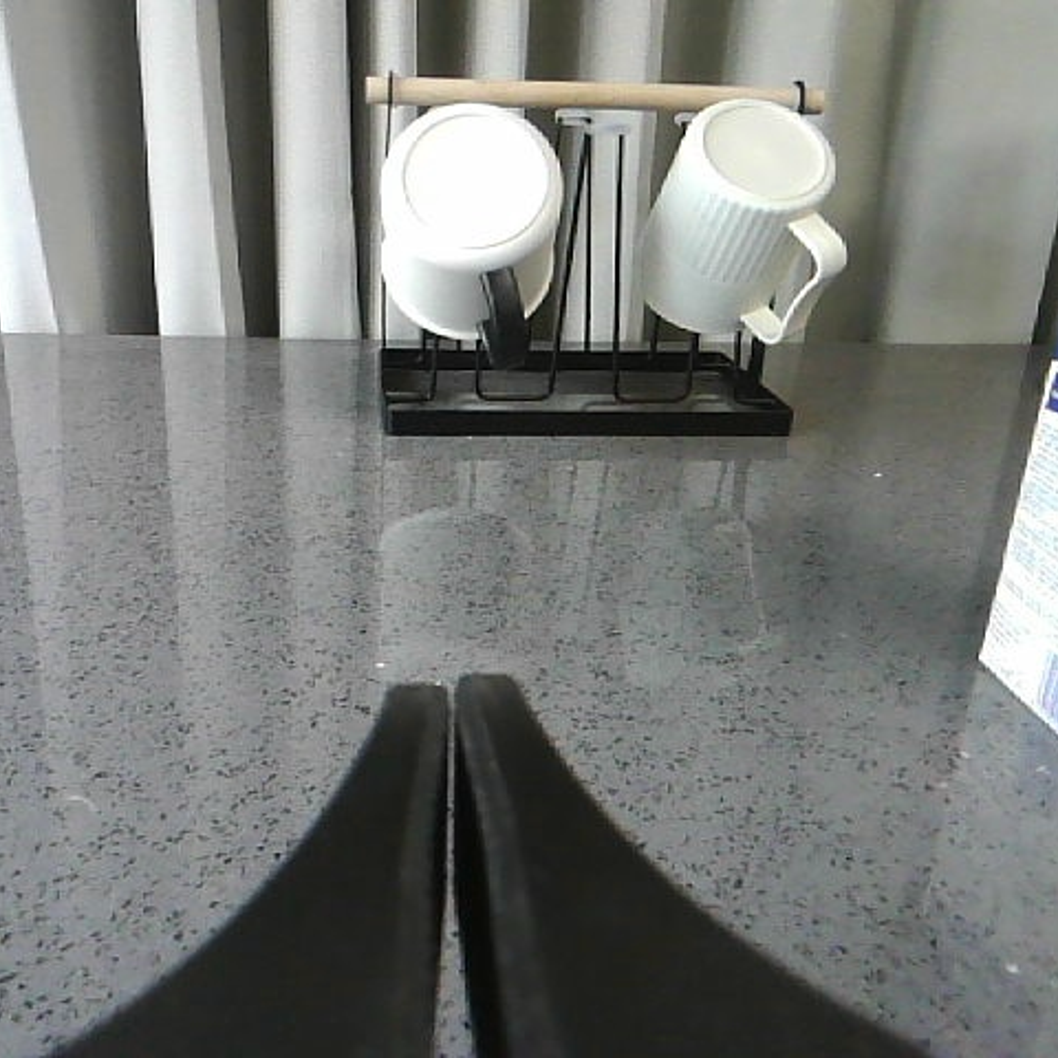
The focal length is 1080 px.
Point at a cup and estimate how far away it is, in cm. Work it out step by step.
Pixel: (748, 177)
Opposite edges: (706, 334), (800, 116)
Size in the image = √((800 − 706)² + (334 − 116)²) = 237 px
Physical size ≈ 11.7 cm
Depth = focal length × physical size ÷ size in the image = 1080 × 11.7 ÷ 237 = 53.3 cm
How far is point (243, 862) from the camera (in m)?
0.272
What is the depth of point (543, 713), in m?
0.337
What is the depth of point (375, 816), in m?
0.084
